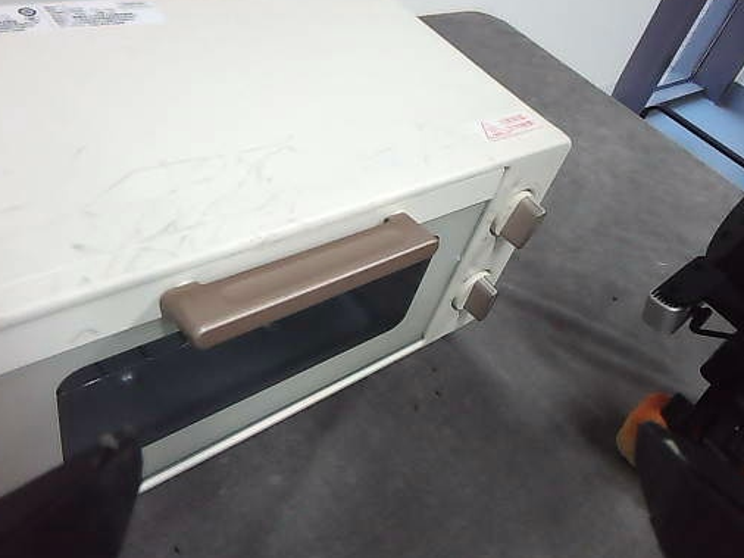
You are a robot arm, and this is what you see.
the oven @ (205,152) side relative to gripper (left/right): left
end effector approach distance the oven: 21.1 cm
the handle horizontal side vs hand: left
forward TCP travel left to the handle: 16.7 cm
